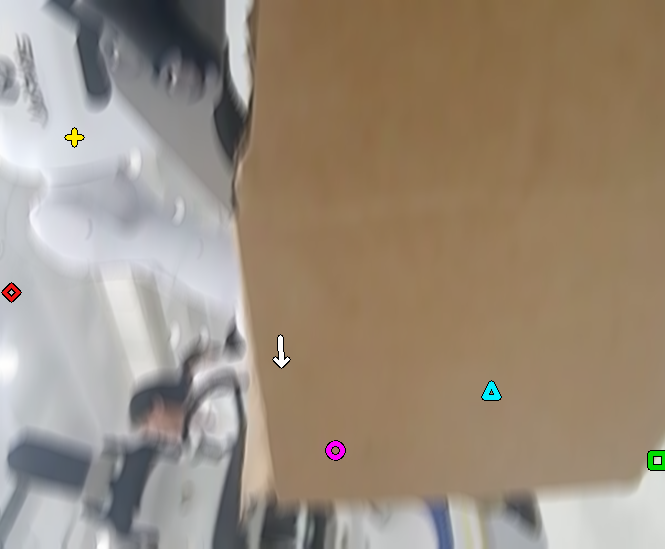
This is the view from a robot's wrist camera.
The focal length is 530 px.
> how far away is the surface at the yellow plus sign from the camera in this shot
Close to 46.0 cm.
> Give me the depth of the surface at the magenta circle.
The camera is 10.2 cm from the surface at the magenta circle.
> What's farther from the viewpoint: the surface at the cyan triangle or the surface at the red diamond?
The surface at the red diamond sits farther back.
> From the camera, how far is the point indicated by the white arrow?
8.6 cm or so.
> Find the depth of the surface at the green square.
The surface at the green square sits about 40.8 cm away.
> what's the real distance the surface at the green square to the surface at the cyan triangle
~39.0 cm
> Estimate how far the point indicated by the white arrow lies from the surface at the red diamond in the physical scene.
roughly 578.6 cm
